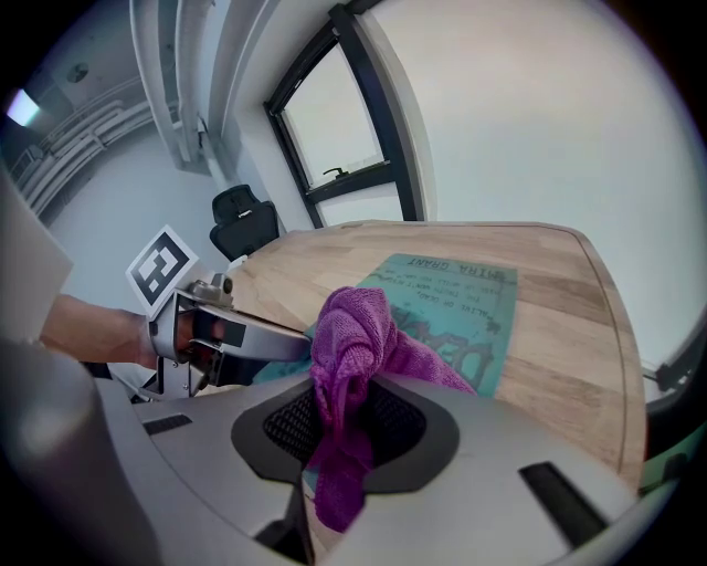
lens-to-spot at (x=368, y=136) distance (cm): 67.9
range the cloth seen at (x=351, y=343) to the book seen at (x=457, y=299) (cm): 11.5
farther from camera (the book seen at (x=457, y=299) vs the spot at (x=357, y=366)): book seen at (x=457, y=299)
